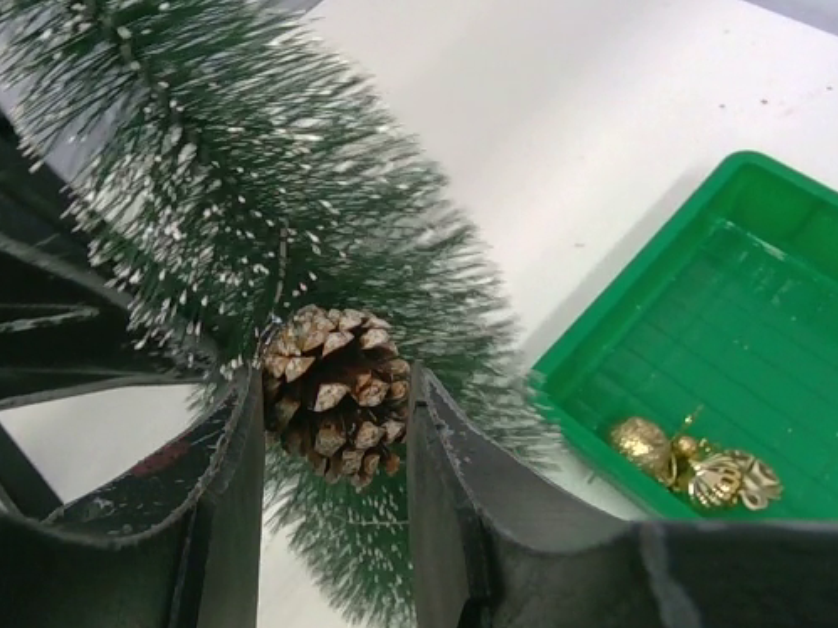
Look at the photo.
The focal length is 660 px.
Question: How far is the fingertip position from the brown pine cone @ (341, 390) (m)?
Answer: 0.018 m

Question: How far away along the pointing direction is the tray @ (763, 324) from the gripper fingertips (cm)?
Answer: 18.9 cm

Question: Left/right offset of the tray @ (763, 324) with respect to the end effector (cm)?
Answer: 28.0 cm right

